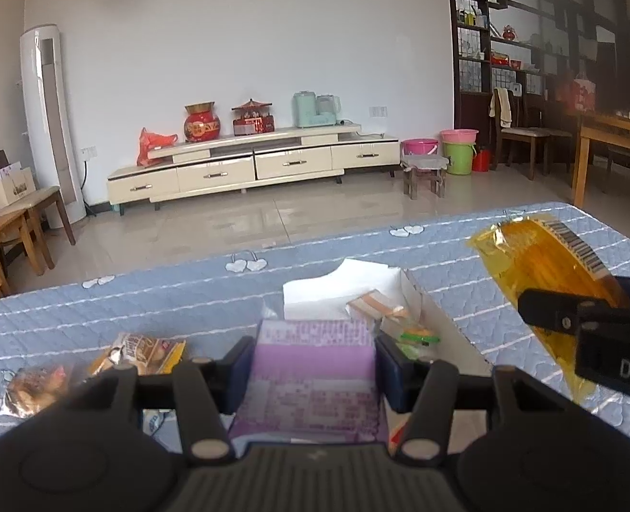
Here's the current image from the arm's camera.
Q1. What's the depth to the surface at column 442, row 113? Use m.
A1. I'd estimate 2.946 m.

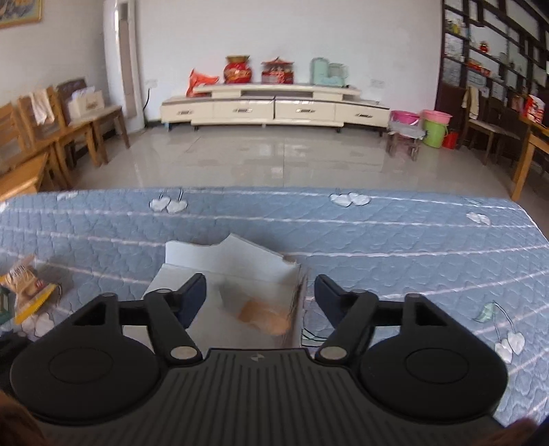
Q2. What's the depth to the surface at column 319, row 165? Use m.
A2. I'd estimate 1.729 m.

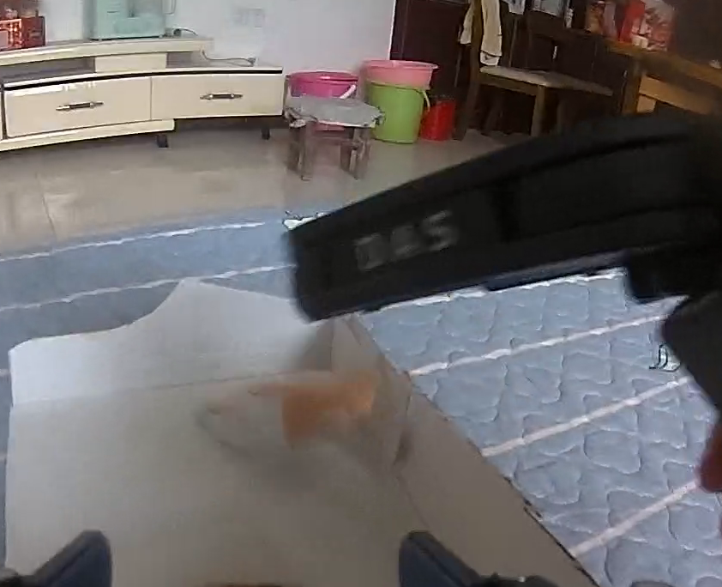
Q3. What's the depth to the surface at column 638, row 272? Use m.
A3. I'd estimate 0.119 m.

